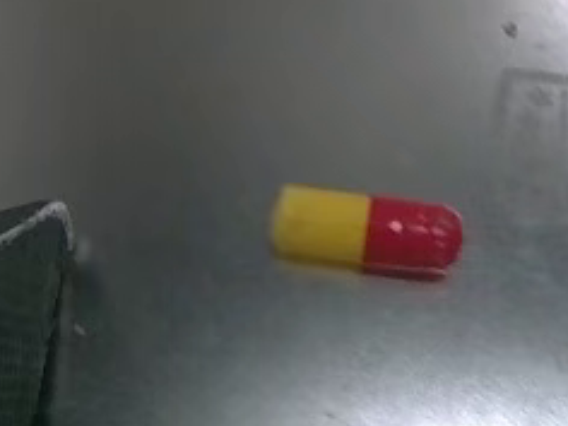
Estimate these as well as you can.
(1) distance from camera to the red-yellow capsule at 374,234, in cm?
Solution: I'd estimate 10.1 cm.
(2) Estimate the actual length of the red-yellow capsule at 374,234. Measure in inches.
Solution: Best guess, 0.8 in.
